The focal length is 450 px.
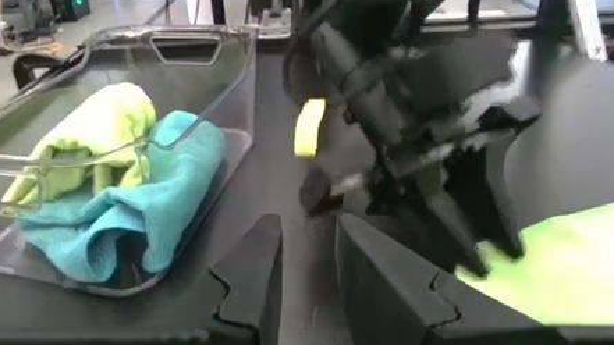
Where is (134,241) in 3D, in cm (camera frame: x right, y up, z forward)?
(-11.9, -4.8, 30.3)

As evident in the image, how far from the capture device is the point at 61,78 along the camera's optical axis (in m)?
0.57

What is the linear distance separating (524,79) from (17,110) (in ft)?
1.98

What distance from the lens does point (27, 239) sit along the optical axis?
0.33 metres

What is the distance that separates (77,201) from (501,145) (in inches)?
12.06

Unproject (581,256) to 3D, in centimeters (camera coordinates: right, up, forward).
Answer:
(17.4, -5.4, 30.4)

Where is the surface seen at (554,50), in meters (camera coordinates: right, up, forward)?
(0.347, 0.172, 0.657)

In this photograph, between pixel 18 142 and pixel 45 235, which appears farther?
pixel 18 142

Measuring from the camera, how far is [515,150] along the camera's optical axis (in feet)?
1.41

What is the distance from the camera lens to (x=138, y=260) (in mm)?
302

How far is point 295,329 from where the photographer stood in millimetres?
267

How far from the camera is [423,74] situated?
275mm

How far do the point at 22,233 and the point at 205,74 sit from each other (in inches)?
8.75

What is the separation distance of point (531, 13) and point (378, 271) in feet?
2.65

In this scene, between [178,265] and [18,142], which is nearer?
[178,265]

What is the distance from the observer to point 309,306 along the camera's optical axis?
0.28 meters

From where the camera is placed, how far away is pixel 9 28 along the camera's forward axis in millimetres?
4085

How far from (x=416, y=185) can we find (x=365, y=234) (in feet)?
0.66

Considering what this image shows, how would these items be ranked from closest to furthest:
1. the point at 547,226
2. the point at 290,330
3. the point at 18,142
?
1. the point at 290,330
2. the point at 547,226
3. the point at 18,142

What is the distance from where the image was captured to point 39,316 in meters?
0.28

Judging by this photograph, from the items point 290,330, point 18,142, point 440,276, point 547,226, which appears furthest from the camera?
point 18,142

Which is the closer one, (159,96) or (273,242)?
(273,242)

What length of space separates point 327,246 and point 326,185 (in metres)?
0.08
